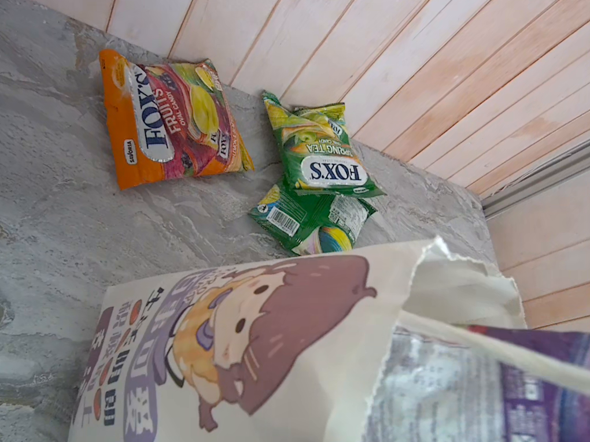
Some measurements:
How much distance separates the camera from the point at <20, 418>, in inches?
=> 10.7 in
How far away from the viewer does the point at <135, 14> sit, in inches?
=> 17.1 in
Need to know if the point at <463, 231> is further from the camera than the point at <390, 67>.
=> yes
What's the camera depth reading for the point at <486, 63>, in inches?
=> 21.2 in
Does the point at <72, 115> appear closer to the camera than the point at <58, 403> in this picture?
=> no
